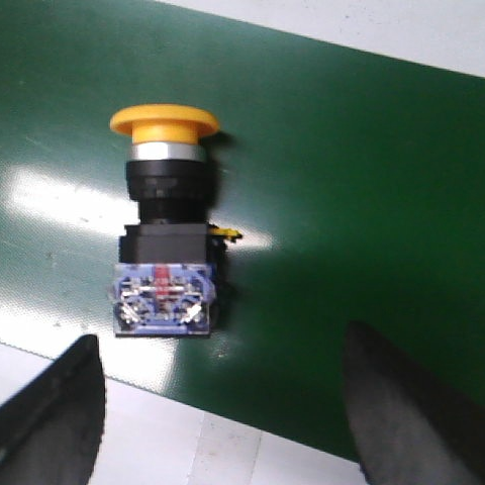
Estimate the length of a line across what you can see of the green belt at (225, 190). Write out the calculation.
Real size ~ 14.8 cm
Endpoints: (177, 400), (264, 28)
Size in pixels = sqrt((264 - 177)**2 + (400 - 28)**2) = 382 px
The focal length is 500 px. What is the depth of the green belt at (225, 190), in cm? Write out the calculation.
Distance = focal length * real size / size in pixels = 500 * 14.8 / 382 = 19.4 cm
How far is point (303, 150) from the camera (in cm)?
19.2
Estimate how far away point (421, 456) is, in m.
0.076
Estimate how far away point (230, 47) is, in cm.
19.7
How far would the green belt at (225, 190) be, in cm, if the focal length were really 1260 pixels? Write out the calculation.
Distance = focal length * real size / size in pixels = 1260 * 14.8 / 382 = 48.8 cm
